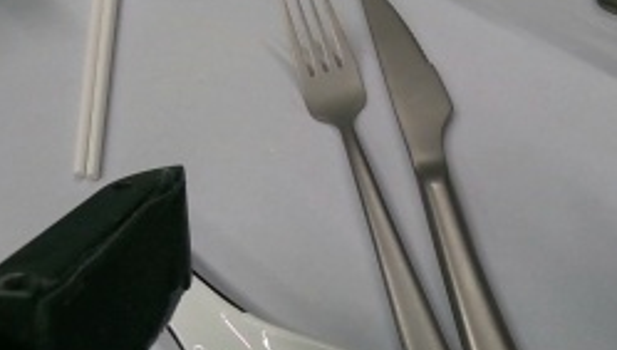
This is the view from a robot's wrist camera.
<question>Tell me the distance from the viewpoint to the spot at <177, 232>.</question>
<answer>It's about 8.3 cm away.</answer>
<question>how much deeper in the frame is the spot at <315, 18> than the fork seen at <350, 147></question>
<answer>5.3 cm, approximately.</answer>
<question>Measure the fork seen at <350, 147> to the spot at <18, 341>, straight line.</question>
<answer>About 13.9 cm, straight-line.</answer>
